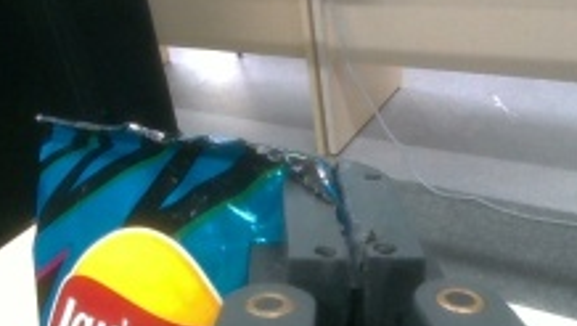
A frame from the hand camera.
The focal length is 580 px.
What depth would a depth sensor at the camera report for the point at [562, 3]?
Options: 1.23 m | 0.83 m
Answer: 1.23 m
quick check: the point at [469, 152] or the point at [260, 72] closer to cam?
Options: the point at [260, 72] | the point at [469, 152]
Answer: the point at [469, 152]
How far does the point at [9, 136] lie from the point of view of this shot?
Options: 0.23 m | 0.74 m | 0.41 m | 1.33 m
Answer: 1.33 m
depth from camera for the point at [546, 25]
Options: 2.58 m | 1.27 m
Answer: 1.27 m
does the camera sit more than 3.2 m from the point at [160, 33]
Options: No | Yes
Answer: No
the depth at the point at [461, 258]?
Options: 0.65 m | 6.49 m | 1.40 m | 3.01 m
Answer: 1.40 m
